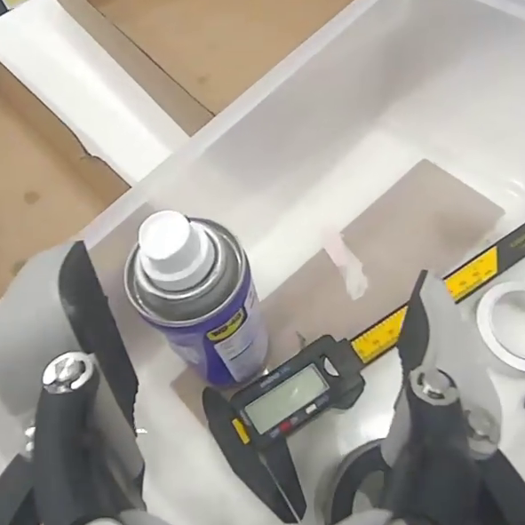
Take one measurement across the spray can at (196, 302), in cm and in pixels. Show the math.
Actual span: about 4.1 cm
Endpoints: (164, 334), (246, 254)
Span in pixels = sqrt((246 - 164)^2 + (334 - 254)^2) = 115 px
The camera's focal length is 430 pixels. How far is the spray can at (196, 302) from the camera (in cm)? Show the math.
Distance from the camera = focal length * actual span / span in pixels = 430 * 4.1 / 115 = 15.3 cm
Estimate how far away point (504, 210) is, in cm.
25.8
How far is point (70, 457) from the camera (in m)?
0.077
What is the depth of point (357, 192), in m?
0.275
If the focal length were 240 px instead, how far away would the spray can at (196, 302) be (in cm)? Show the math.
Distance from the camera = focal length * actual span / span in pixels = 240 * 4.1 / 115 = 8.6 cm
